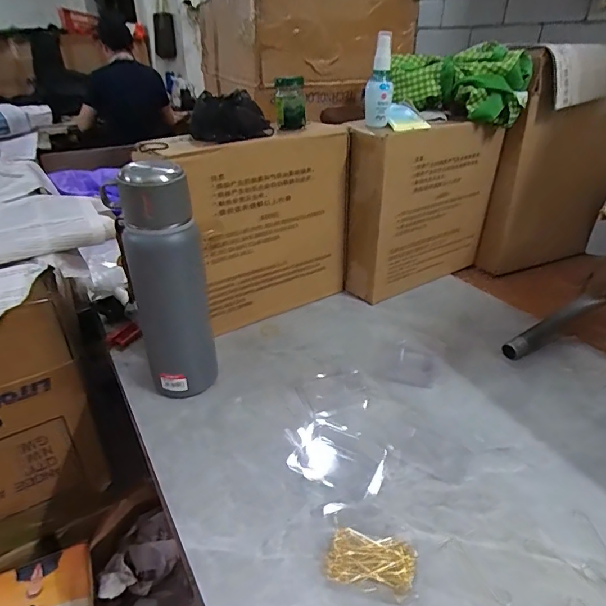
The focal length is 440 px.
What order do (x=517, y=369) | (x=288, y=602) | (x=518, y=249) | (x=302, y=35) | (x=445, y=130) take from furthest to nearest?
(x=518, y=249), (x=302, y=35), (x=445, y=130), (x=517, y=369), (x=288, y=602)

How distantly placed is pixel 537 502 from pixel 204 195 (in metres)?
0.50

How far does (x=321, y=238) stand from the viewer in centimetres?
70.7

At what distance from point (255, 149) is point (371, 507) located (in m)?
0.45

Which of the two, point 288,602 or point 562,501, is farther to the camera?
point 562,501

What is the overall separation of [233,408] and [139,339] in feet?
0.69

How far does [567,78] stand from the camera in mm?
686

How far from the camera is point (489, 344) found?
2.109ft

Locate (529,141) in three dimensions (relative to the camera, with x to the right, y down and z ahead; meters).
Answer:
(0.382, -0.272, 0.740)

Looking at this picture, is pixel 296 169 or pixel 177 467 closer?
pixel 177 467

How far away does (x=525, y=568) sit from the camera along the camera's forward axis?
37.0 cm

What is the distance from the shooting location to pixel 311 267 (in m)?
0.72

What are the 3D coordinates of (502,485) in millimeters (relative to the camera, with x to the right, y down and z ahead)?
(201, 183, 440)

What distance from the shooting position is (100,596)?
0.60m

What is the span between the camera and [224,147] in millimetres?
552

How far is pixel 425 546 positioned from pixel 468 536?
43 mm

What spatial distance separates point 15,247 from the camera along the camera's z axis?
0.55 meters

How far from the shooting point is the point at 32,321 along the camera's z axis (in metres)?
0.60

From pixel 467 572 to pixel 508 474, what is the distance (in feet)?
0.40

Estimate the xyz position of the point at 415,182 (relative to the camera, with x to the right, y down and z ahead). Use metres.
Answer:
(0.175, -0.187, 0.678)

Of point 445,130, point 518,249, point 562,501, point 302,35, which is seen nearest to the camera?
point 562,501

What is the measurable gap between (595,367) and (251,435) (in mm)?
471
